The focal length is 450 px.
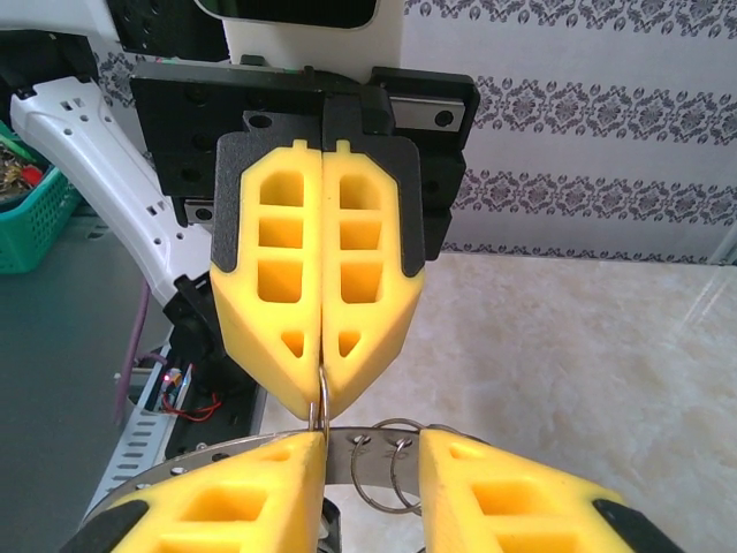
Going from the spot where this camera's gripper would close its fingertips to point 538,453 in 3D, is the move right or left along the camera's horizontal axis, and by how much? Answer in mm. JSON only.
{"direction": "right", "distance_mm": 166}

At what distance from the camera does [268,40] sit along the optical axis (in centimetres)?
13.1

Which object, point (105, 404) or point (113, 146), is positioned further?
point (105, 404)

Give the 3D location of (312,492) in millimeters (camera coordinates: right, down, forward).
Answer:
(-10, 39, 82)

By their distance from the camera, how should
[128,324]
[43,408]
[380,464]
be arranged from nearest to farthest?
1. [380,464]
2. [43,408]
3. [128,324]

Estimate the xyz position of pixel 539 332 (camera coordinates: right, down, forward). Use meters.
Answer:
(0.215, 0.064, 0.570)

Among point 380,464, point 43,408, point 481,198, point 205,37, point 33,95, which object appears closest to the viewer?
point 380,464

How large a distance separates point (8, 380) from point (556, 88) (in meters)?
0.735

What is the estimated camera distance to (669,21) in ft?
1.797

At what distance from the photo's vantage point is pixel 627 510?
0.061m

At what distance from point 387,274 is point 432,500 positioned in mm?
50

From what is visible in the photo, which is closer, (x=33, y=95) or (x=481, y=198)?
(x=33, y=95)

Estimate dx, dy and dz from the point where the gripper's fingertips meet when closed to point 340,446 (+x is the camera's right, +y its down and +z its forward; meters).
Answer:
(-0.007, 0.004, 0.014)

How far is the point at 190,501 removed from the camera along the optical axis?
0.066 meters

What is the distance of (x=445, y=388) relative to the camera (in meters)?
0.496

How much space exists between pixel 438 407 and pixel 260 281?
40.5 centimetres

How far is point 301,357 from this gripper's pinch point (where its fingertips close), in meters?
0.025

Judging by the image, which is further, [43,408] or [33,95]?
[43,408]

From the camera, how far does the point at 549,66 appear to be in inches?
22.86

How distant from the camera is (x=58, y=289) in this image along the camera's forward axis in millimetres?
571

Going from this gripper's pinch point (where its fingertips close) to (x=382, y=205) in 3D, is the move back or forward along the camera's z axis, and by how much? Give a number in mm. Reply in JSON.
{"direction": "forward", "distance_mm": 21}

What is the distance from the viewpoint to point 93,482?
39.5cm

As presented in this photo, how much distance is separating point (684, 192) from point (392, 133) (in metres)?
0.760

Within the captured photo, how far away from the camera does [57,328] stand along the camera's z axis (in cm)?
52.2

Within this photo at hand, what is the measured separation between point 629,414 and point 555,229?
34.9 cm

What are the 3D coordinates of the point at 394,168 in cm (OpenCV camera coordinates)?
(0.7, -2.9, 11.9)

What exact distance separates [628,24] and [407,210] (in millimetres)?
610
